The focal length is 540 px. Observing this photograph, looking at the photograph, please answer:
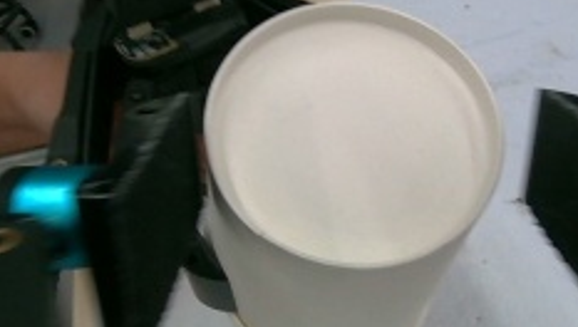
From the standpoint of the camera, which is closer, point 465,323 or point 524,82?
point 465,323

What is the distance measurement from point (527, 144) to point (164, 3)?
267mm

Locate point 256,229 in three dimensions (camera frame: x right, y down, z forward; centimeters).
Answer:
(-0.5, 1.1, 8.8)

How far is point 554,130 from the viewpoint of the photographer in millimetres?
90

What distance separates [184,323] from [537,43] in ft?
1.165

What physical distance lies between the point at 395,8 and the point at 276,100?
0.451m

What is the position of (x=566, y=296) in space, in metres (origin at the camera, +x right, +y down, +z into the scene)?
(0.145, 0.069, 0.273)

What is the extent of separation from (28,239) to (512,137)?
1.152ft

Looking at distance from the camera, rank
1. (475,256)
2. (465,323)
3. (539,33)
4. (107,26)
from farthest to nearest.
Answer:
(539,33), (475,256), (465,323), (107,26)

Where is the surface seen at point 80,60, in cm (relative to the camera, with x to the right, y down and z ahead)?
(-6.9, -3.5, 18.4)

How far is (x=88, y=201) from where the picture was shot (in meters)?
0.071

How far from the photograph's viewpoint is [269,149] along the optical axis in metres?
0.096

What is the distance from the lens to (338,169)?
0.094 meters

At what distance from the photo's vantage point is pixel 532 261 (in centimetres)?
29.1

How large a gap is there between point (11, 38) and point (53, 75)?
6.129 feet

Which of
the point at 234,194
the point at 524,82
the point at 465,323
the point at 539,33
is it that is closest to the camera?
the point at 234,194

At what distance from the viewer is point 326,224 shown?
0.089 m

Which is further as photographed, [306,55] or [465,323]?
[465,323]

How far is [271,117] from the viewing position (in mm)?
97

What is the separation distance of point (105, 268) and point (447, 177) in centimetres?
5.7

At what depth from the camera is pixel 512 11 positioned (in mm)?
482

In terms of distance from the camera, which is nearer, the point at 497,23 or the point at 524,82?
the point at 524,82

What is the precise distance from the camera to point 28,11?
83.02 inches
